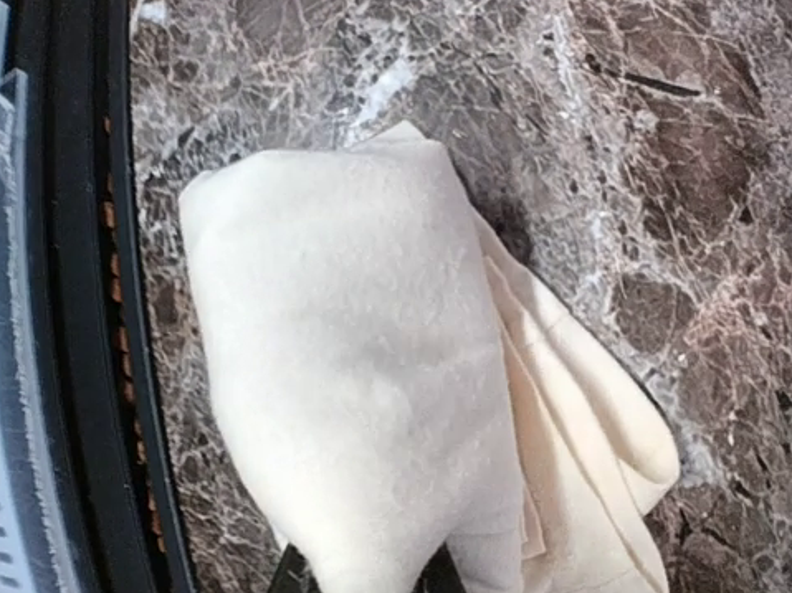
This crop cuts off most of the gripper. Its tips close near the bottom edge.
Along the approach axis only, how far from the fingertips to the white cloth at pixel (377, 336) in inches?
0.4 inches
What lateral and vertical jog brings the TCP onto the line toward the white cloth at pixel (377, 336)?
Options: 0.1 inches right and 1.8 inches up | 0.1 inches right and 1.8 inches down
0.1 inches right and 1.8 inches up
